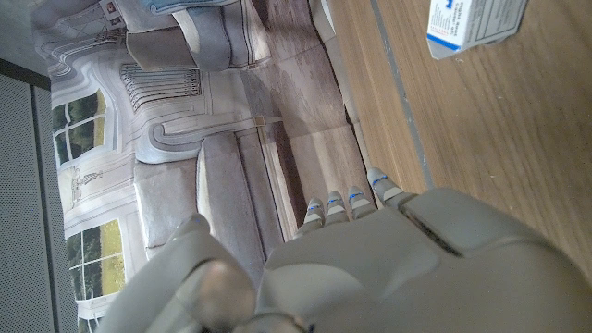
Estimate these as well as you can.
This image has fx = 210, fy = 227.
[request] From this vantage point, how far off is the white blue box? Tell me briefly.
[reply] That's 11.3 cm.
